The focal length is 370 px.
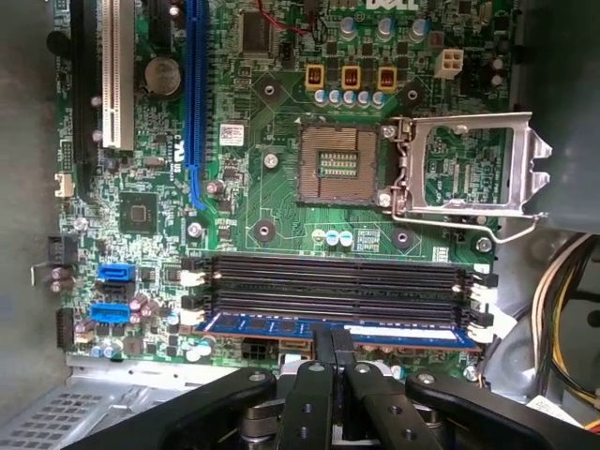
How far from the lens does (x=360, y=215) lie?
201 millimetres

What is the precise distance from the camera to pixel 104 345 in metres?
0.216

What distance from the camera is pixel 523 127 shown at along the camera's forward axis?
167 millimetres

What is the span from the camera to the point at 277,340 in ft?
0.653

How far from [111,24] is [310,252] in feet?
0.509

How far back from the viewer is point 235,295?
0.203 metres

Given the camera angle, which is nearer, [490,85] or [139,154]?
[490,85]

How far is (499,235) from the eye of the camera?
207 mm

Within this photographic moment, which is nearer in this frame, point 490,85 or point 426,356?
point 490,85

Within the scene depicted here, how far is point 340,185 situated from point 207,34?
10.6cm

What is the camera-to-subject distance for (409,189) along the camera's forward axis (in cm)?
19.1

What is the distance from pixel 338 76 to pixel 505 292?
0.497ft

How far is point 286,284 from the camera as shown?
0.661 feet

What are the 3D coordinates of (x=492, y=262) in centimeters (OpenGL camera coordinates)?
(10.4, -1.8, -19.9)

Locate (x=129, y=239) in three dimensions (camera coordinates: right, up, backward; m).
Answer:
(-0.097, -0.006, -0.210)

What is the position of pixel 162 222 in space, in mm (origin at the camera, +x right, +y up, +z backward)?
(-78, 4, -208)

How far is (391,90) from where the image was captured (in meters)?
0.188

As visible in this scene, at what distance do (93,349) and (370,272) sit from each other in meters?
0.167

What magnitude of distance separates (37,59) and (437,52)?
0.209 meters

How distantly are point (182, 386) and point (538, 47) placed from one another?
27.0cm
